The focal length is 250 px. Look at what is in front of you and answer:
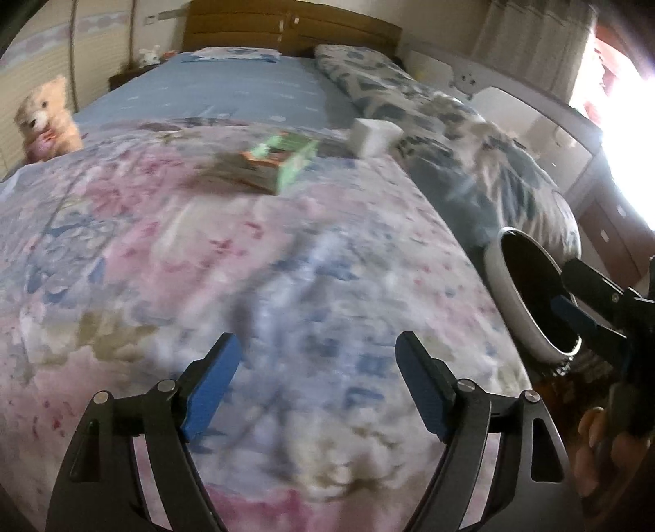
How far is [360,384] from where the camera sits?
0.460ft

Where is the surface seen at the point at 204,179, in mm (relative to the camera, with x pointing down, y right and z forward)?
(-92, -115, 231)

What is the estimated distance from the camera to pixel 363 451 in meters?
0.114

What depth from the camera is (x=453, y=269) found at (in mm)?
218

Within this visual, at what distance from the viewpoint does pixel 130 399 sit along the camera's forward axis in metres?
0.060

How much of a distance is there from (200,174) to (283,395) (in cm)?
22.8

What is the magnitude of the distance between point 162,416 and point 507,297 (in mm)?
289

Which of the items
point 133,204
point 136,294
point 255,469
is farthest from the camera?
point 133,204

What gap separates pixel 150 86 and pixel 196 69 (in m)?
0.362

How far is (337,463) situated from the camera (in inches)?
4.26

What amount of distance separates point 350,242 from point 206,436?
17.8 centimetres

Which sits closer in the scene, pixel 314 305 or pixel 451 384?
pixel 451 384

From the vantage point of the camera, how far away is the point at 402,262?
210 millimetres

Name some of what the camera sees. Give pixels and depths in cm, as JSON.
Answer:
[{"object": "green carton", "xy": [286, 161], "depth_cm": 22.1}, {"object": "white box", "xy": [374, 131], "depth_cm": 28.1}, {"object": "trash bin", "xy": [528, 294], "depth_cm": 30.8}]

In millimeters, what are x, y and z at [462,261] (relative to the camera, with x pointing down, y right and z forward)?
(-8, 151, 229)

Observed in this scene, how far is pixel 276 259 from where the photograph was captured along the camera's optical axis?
18.6 cm

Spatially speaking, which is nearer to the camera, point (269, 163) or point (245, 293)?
point (245, 293)

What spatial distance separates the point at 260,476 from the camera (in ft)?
0.319
